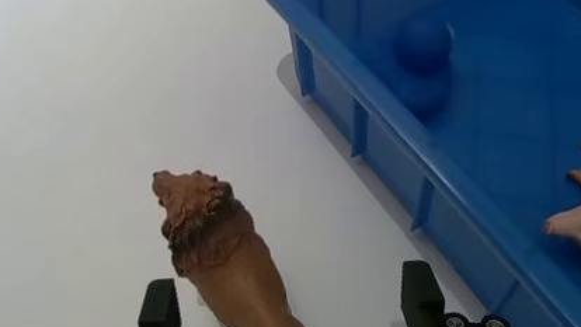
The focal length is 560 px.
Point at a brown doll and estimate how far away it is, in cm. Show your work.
Pixel: (237, 281)
Endpoints: (205, 303), (277, 267)
Size in the image = √((277 - 205)² + (303 - 267)²) = 80 px
Real size ≈ 2.7 cm
Depth = focal length · real size / size in the image = 560 · 2.7 / 80 = 18.9 cm
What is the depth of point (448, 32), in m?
0.26
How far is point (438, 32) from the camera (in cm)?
25.5
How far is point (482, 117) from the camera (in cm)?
26.8
